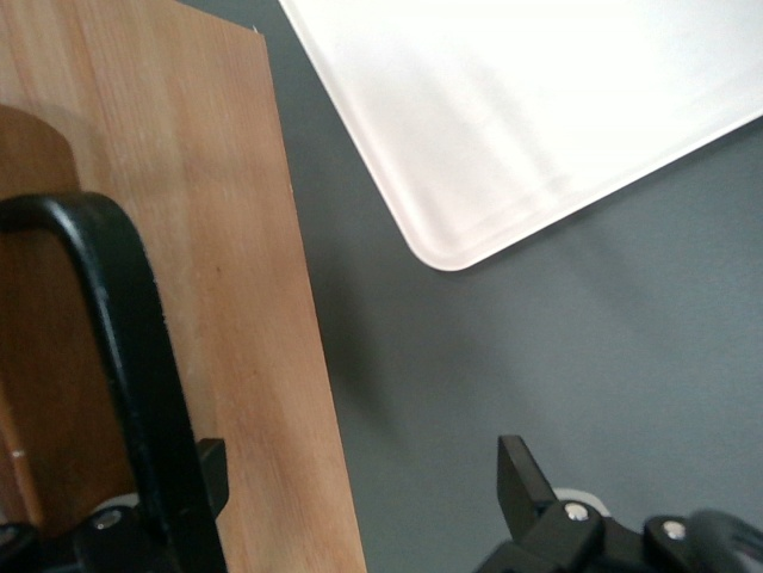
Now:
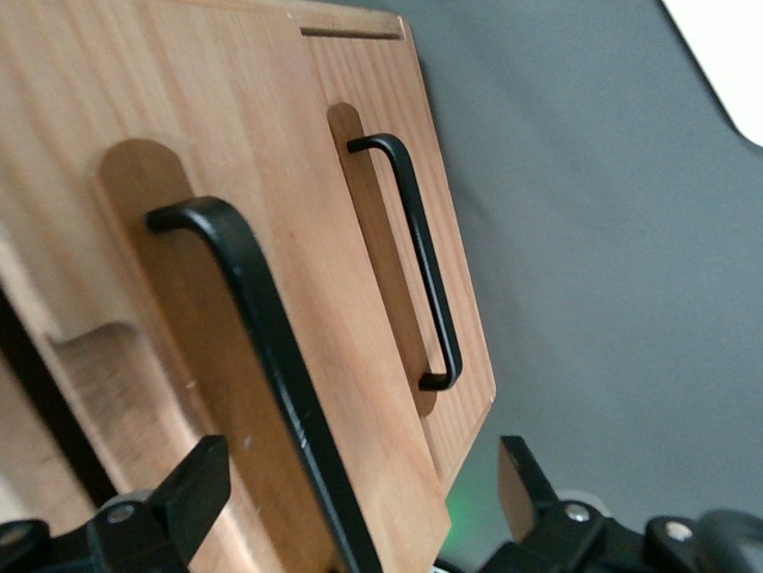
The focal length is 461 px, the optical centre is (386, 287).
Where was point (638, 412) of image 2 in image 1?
[381, 488]
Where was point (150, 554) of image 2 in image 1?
on the gripper
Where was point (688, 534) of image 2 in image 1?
on the gripper
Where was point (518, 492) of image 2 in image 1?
on the gripper
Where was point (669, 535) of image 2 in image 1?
on the gripper
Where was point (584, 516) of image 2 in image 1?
on the gripper
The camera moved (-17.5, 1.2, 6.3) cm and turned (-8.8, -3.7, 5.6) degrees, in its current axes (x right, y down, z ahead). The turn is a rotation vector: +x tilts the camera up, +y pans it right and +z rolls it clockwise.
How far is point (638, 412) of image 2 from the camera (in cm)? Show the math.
In image 1: (381, 488)
Lens distortion: small
With the camera's turn undone = (381, 488) rotated by (8.8, 3.7, -5.6) degrees = (426, 407)
Parallax in x = 426 - 638 = -212 px
Pixels from centre = 426 - 386 = 40 px
Depth = (focal length * move right - pixels from centre * move ahead) / parallax = (461 * (-17.5) - 40 * 6.3) / (-212) = (-8067.5 - 252) / (-212) = -8319.5 / (-212) = 39.2 cm
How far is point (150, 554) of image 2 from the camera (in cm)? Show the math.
In image 1: it moves with the camera, so can't triangulate
Depth by eye ~ 7.8 cm
